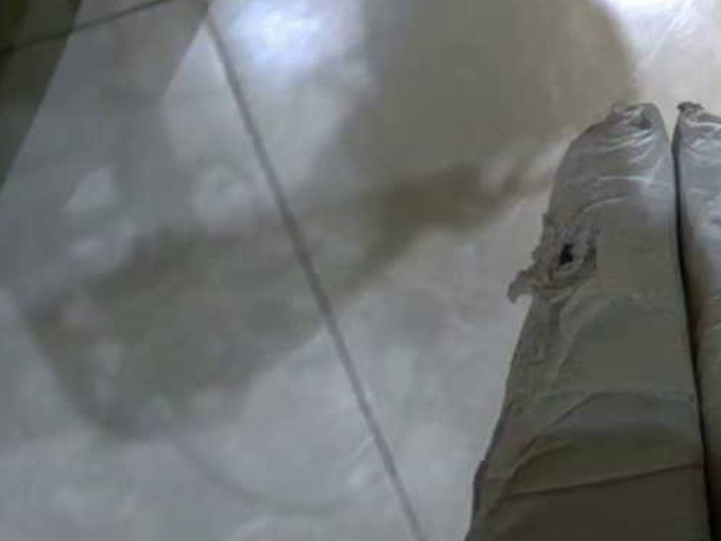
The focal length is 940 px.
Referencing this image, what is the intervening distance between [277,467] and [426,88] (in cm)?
31.4

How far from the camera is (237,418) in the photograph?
0.753 metres

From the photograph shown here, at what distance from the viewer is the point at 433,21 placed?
622 mm

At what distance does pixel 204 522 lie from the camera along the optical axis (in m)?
0.793

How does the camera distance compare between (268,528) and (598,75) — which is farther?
(268,528)

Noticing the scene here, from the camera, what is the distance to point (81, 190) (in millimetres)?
710

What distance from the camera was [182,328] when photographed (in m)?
0.734

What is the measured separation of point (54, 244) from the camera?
72.8 cm

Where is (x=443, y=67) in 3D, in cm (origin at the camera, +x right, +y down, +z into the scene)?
(5.5, -13.6, 63.2)

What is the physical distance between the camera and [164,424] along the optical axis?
2.514 ft

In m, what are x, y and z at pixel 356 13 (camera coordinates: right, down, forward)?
(-0.003, -0.170, 0.631)

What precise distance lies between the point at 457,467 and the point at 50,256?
328 millimetres

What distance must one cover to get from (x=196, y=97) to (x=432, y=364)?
249 millimetres

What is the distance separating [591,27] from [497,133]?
0.317 feet

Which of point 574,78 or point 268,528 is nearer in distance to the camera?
point 574,78

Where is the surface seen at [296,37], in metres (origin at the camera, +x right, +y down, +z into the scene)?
(-0.041, -0.156, 0.645)

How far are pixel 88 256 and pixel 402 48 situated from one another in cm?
26.9

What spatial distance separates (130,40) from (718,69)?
1.288 feet

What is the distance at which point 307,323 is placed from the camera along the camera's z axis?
71.5cm

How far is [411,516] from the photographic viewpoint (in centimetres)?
75.8
